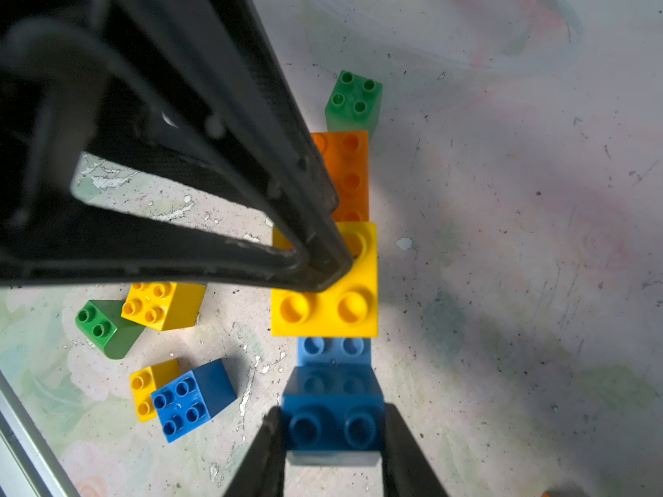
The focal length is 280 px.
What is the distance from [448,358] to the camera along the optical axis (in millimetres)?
204

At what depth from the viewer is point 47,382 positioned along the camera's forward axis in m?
0.223

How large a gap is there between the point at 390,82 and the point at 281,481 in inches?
10.49

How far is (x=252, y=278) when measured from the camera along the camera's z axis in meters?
0.070

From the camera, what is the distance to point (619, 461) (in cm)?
18.5

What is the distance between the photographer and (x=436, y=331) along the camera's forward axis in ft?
0.682

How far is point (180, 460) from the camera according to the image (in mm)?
204

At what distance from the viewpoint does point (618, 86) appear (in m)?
0.232

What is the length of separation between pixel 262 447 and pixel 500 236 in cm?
21.4

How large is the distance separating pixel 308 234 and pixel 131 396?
0.798ft

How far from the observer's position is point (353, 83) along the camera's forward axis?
0.656ft

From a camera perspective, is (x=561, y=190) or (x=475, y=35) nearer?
(x=561, y=190)

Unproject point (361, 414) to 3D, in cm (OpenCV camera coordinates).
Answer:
(0.9, 4.5, 8.0)

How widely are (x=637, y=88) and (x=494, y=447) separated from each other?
0.927 ft

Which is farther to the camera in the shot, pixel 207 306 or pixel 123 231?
pixel 207 306

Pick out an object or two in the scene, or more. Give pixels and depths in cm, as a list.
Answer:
- yellow brick (324, 320): 7.9 cm
- blue brick (332, 399): 8.3 cm

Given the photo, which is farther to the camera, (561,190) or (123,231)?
(561,190)

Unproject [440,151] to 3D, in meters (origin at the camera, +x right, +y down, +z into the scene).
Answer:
(0.088, -0.073, 0.232)
